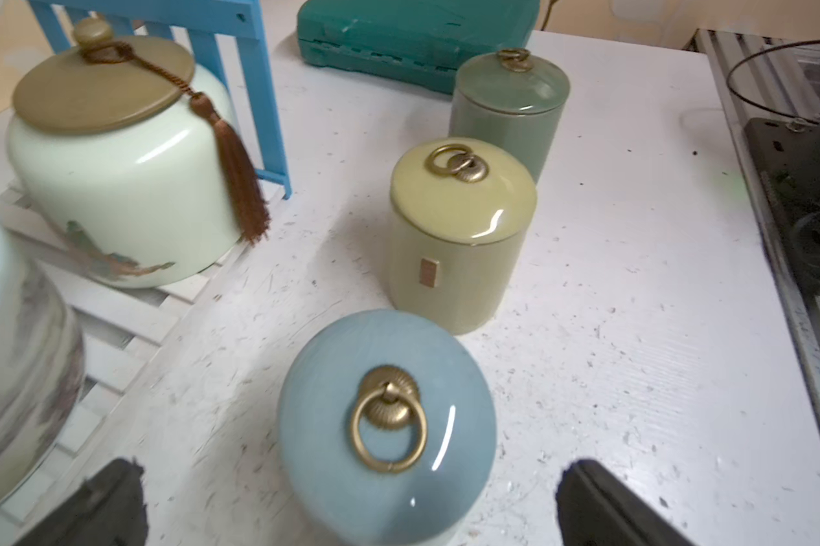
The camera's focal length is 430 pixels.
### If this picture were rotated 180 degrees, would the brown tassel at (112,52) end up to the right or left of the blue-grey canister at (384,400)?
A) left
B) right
B

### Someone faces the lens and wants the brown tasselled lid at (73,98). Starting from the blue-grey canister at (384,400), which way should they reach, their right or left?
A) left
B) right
B

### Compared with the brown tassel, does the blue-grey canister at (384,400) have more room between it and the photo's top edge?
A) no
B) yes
B

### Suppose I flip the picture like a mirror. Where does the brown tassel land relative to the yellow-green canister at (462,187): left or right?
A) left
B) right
B

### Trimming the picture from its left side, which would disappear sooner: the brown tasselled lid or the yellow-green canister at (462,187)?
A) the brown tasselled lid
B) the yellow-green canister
A

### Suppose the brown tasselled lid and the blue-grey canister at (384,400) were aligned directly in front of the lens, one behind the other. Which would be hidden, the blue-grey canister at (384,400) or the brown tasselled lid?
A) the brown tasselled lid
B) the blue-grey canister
A

